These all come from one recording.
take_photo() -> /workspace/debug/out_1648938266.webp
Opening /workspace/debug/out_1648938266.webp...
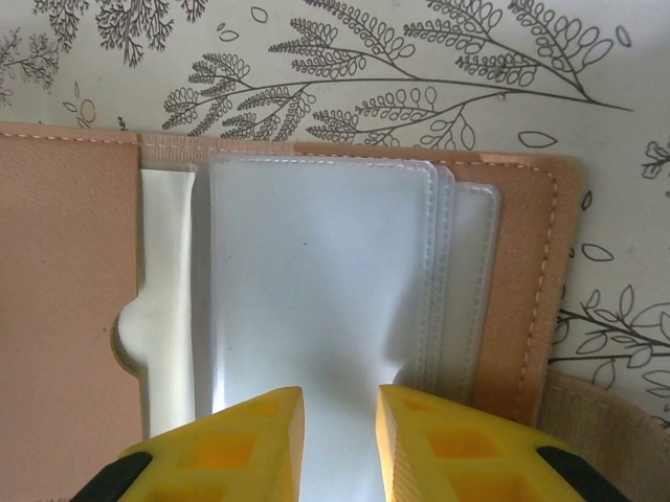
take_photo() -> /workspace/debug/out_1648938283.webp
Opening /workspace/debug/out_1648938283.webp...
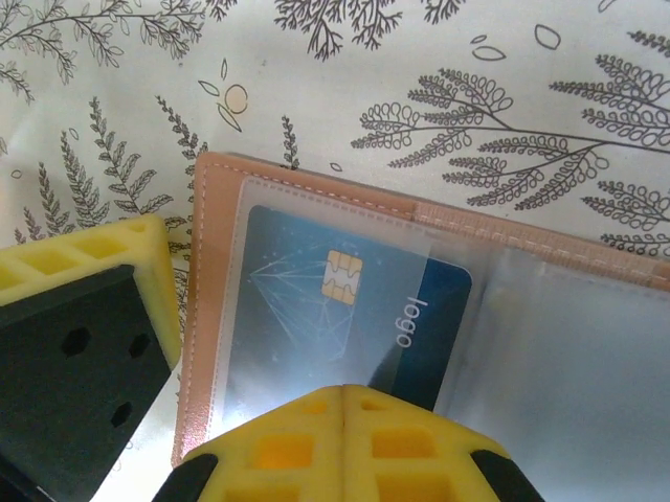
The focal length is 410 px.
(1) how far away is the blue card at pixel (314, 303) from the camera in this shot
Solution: 10.5 cm.
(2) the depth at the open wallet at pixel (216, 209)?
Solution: 11.3 cm.
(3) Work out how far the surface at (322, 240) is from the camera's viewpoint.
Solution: 10.0 cm.
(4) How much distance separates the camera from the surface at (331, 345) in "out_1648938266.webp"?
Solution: 9.8 cm.
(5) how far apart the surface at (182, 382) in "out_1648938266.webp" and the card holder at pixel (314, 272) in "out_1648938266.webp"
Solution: 5.8 cm.
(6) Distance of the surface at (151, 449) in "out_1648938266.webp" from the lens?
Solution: 6.5 cm.
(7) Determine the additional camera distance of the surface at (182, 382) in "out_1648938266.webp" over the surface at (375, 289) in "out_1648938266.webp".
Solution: 2.9 cm.
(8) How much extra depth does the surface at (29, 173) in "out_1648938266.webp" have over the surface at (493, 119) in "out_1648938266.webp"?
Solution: 3.3 cm.
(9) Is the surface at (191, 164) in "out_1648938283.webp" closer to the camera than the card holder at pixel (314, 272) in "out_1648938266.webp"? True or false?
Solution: False.
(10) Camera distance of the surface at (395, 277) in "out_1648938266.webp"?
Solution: 8.8 cm.
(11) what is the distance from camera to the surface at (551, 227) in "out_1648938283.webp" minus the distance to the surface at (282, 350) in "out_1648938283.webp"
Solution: -3.3 cm.
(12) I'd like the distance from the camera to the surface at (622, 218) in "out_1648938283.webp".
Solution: 7.5 cm.
